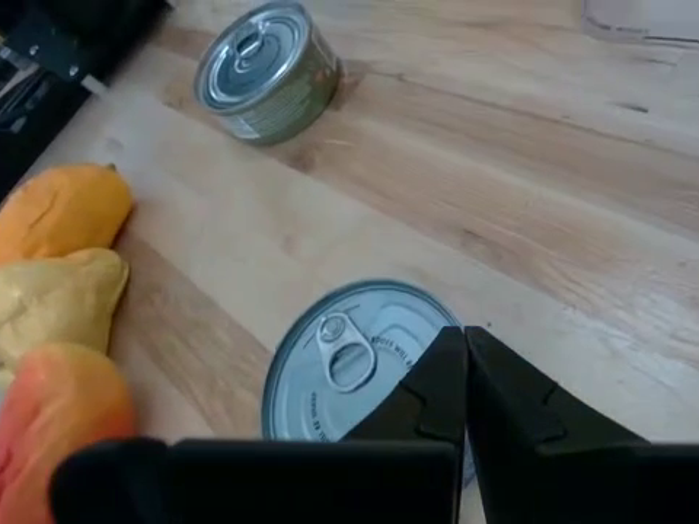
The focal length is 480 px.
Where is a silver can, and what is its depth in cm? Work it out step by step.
Location: (267, 77)
Edge pixels: (223, 121), (315, 28)
Size in the image = sqrt((315 - 223)^2 + (121 - 28)^2) = 131 px
Actual size ≈ 7.6 cm
Depth = focal length * actual size / size in the image = 480 * 7.6 / 131 = 27.8 cm
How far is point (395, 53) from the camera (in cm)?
28.7
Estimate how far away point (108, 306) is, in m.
0.28
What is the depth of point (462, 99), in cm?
25.0
